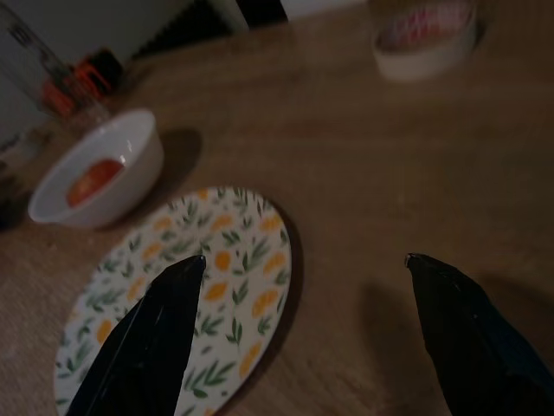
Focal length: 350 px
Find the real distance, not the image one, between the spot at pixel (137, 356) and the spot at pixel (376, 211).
~18.4 cm
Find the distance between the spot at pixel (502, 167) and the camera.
~20.4 cm
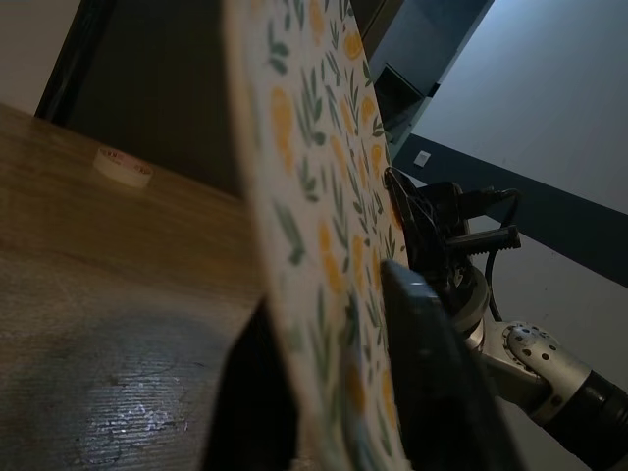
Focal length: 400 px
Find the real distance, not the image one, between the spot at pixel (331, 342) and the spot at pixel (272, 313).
~2.0 cm
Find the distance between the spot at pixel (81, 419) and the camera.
~19.8 cm
